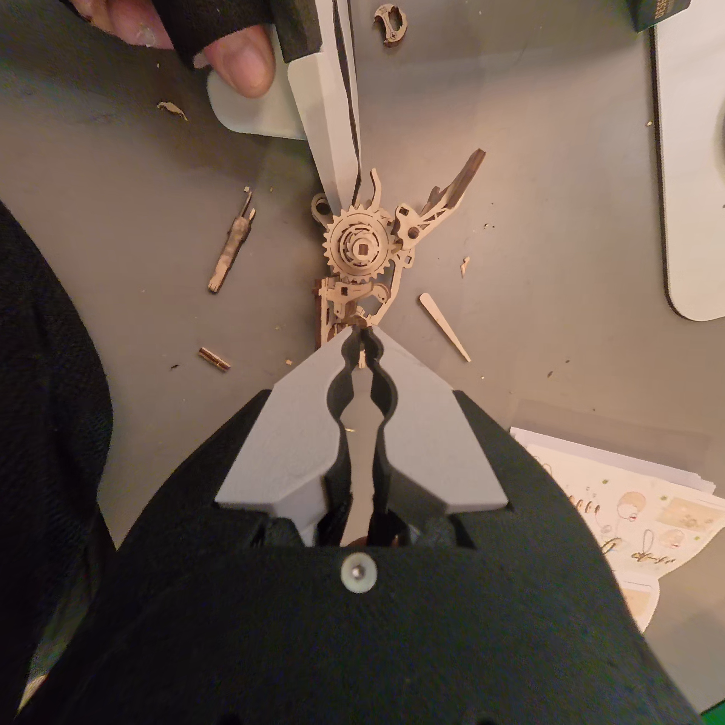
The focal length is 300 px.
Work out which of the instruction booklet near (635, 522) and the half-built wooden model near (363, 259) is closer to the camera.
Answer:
half-built wooden model
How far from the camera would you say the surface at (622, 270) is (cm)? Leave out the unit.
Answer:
20
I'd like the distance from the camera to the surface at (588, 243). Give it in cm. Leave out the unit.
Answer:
20
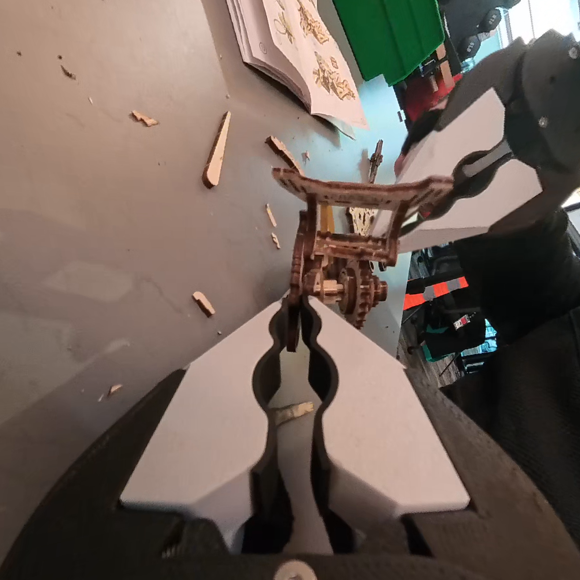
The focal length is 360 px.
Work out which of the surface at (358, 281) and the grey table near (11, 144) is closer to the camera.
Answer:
grey table near (11, 144)
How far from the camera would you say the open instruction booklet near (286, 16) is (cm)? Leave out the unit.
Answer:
27
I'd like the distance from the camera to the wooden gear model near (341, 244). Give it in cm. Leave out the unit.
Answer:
14
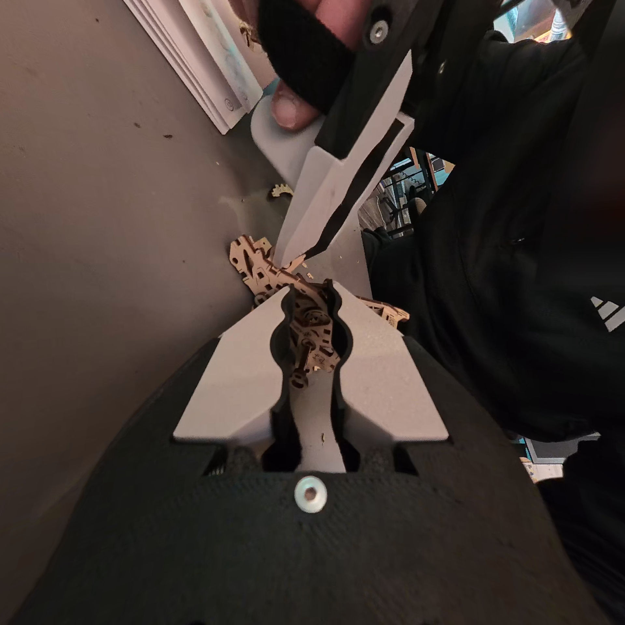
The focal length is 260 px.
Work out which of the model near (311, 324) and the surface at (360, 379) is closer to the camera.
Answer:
surface at (360, 379)
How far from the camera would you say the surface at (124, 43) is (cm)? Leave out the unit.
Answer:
12
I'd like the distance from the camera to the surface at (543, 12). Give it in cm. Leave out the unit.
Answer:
349
